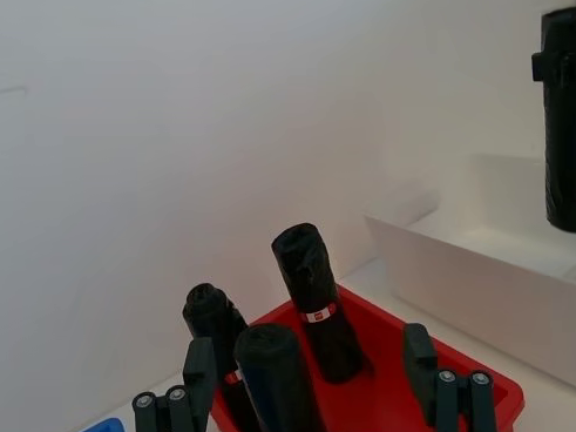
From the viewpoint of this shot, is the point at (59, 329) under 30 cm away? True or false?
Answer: False.
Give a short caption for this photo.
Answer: Black rolls in a red bin
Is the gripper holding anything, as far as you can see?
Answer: Nothing clearly held between its fingers
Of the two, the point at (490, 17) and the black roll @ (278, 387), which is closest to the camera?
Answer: The black roll @ (278, 387).
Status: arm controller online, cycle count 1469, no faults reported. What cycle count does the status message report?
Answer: 1469 cycles
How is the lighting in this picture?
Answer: The lighting is soft and rather dim, with the dark objects showing little detail.
